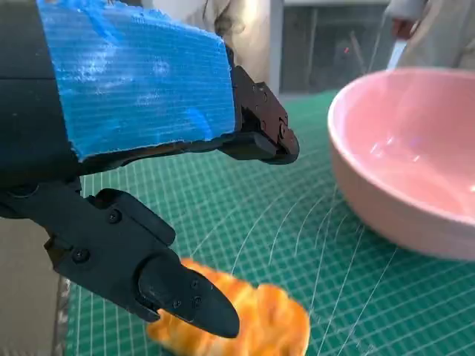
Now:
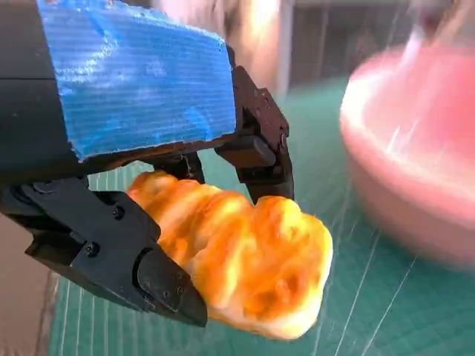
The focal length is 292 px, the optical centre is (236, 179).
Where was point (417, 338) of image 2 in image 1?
[398, 316]
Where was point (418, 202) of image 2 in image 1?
[393, 196]
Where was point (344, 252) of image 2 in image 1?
[332, 244]
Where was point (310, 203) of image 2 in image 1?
[300, 201]
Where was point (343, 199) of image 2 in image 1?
[330, 196]
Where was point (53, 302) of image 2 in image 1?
[65, 302]
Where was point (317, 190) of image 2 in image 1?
[306, 188]
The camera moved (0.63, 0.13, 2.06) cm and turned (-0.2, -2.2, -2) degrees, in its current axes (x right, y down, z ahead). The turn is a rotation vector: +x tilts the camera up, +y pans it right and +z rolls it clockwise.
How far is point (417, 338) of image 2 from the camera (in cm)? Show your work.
Match in image 1: (398, 316)
Lens distortion: small
With the camera's turn undone = (398, 316) rotated by (0.2, 2.2, 2) degrees = (408, 324)
Disparity in y = 324 - 338 = -14 px
Pixels from centre = 324 - 179 = 145 px
Depth = (focal length * move down - pixels from centre * move ahead) / disparity = (292 * 0.13 - 145 * 2.06) / (-14) = (37.96 - 298.7) / (-14) = -260.74 / (-14) = 18.6 cm
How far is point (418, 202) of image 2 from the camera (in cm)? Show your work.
Match in image 1: (393, 196)
Lens distortion: small
With the camera's turn undone = (393, 196) rotated by (0.2, 2.2, 2) degrees = (407, 201)
Disparity in x = 407 - 418 = -11 px
Pixels from centre = 407 - 236 = 171 px
Depth = (focal length * move right - pixels from centre * move ahead) / disparity = (292 * 0.63 - 171 * 2.06) / (-11) = (183.96 - 352.26) / (-11) = -168.3 / (-11) = 15.3 cm
